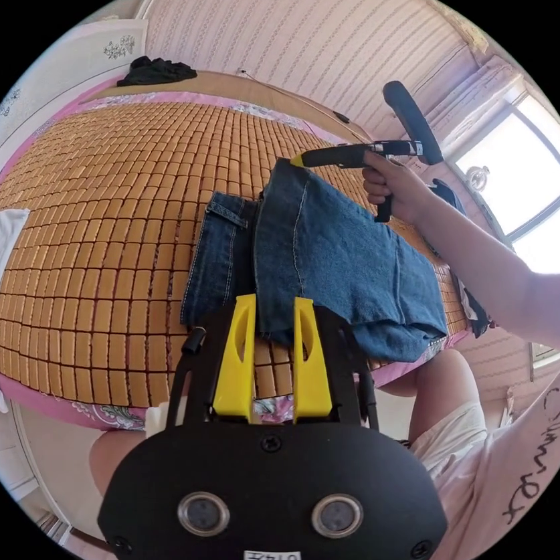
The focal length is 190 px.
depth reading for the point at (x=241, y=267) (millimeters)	231
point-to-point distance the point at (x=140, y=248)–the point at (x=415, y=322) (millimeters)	500
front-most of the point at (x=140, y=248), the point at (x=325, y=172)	point at (x=140, y=248)
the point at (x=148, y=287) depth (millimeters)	199
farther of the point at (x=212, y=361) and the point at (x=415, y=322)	point at (x=415, y=322)
